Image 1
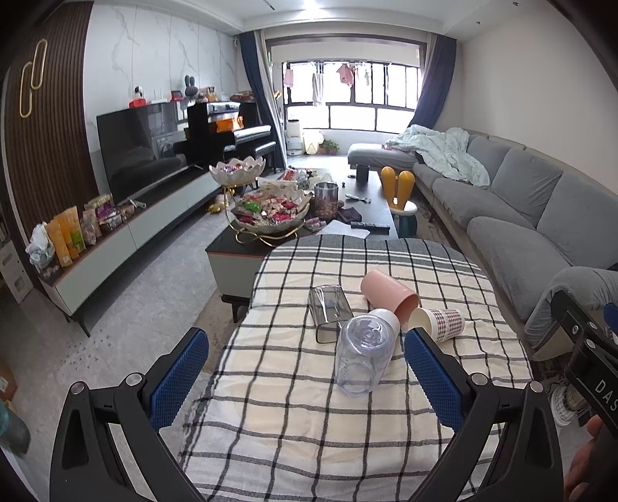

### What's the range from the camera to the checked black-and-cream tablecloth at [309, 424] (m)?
about 0.27 meters

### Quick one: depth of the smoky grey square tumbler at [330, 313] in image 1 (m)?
about 0.38 meters

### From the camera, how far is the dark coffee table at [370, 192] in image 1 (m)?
about 1.28 meters

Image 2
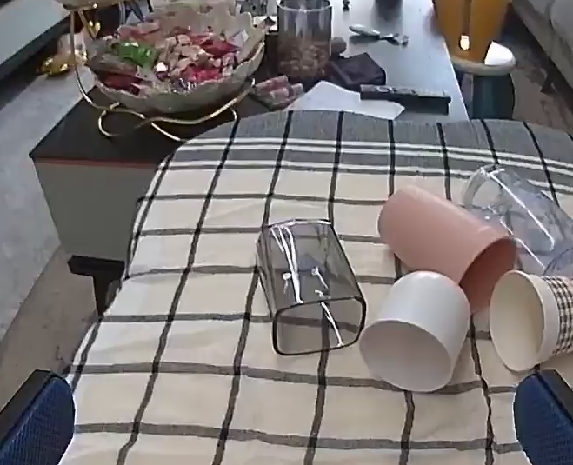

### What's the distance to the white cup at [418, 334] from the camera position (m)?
about 0.33 meters

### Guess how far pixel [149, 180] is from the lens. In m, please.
about 0.77 meters

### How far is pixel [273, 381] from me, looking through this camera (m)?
about 0.37 meters

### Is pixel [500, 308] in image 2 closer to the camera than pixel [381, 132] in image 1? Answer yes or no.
yes

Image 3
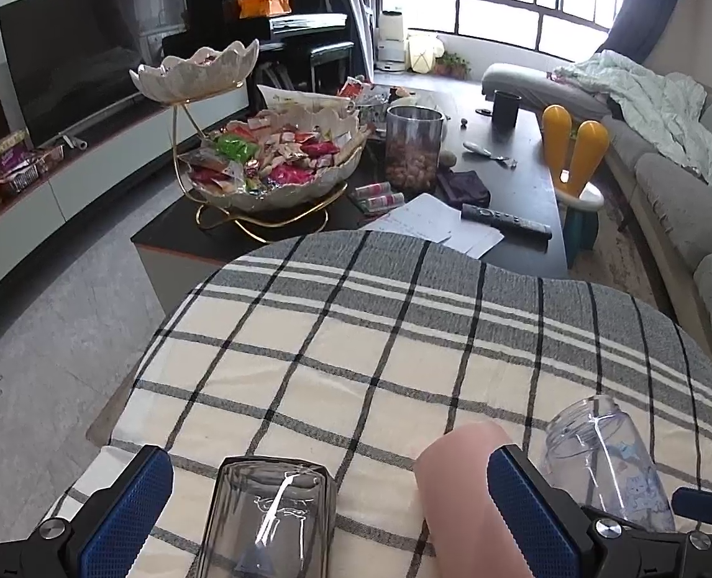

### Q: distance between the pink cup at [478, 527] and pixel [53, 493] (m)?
about 0.94 meters

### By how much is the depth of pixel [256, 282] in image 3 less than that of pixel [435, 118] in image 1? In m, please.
2.20 meters

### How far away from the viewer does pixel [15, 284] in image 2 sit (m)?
about 1.13 meters

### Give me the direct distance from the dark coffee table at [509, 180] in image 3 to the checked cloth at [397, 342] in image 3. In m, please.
about 0.60 meters

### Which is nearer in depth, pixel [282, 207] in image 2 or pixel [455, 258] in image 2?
pixel [455, 258] in image 2

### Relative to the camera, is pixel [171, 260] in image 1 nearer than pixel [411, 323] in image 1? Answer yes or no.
no

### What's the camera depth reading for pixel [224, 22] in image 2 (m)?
about 0.88 meters

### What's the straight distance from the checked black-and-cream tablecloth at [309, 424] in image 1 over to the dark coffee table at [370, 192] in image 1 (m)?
about 1.24 meters

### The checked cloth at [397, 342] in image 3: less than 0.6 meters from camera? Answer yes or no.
yes

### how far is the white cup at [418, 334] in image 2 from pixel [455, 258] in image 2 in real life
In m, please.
about 0.08 meters

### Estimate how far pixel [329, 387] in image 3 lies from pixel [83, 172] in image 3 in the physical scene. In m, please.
about 1.44 meters

